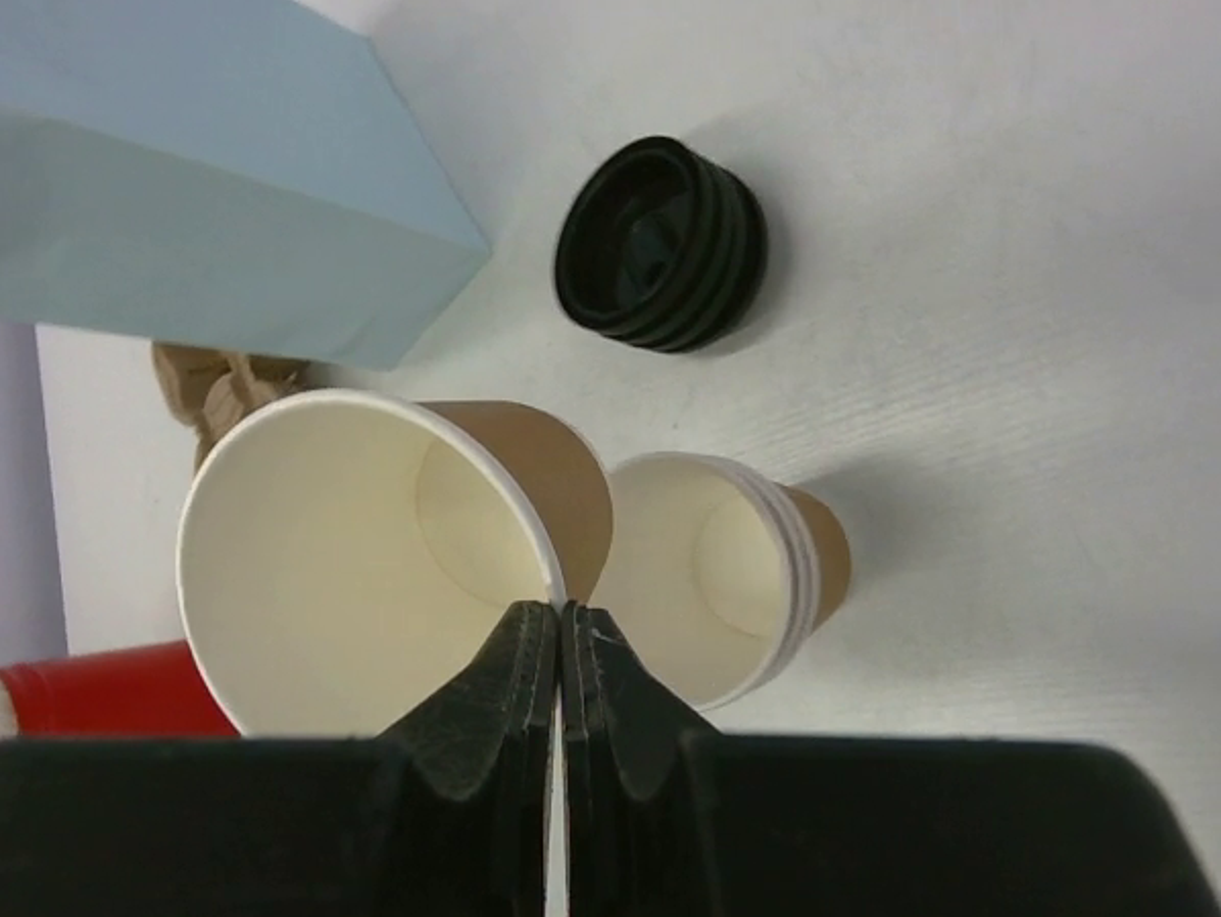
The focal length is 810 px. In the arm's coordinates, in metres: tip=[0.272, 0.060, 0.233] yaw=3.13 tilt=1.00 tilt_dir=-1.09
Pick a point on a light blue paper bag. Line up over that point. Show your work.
Light blue paper bag: pixel (180, 168)
Going straight down, the gripper lands at: (567, 568)
Offset right in the picture ≈ -0.234 m
Offset up in the picture ≈ 0.136 m
Picture right, in the arm's axes = (cos(yaw), sin(yaw)) = (cos(3.13), sin(3.13)) = (-1.000, 0.012)
Picture up, in the arm's axes = (-sin(yaw), cos(yaw)) = (-0.012, -1.000)
Move = offset right × picture right + offset up × picture up = -0.234 × (-1.000, 0.012) + 0.136 × (-0.012, -1.000) = (0.232, -0.139) m
Target = tip + move = (0.272, 0.060) + (0.232, -0.139) = (0.504, -0.079) m
Distance to move = √(0.232² + (-0.139)²) = 0.270 m
Lined up before moving (within 0.02 m)? 0.270 ≥ 0.02, so no
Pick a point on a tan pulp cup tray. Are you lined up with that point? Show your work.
Tan pulp cup tray: pixel (221, 382)
Going straight down, the gripper lands at: (567, 568)
Offset right in the picture ≈ -0.403 m
Offset up in the picture ≈ 0.063 m
Picture right, in the arm's axes = (cos(yaw), sin(yaw)) = (cos(3.13), sin(3.13)) = (-1.000, 0.012)
Picture up, in the arm's axes = (-sin(yaw), cos(yaw)) = (-0.012, -1.000)
Move = offset right × picture right + offset up × picture up = -0.403 × (-1.000, 0.012) + 0.063 × (-0.012, -1.000) = (0.402, -0.068) m
Target = tip + move = (0.272, 0.060) + (0.402, -0.068) = (0.674, -0.008) m
Distance to move = √(0.402² + (-0.068)²) = 0.408 m
Lined up (within 0.02 m)? 0.408 ≥ 0.02, so no
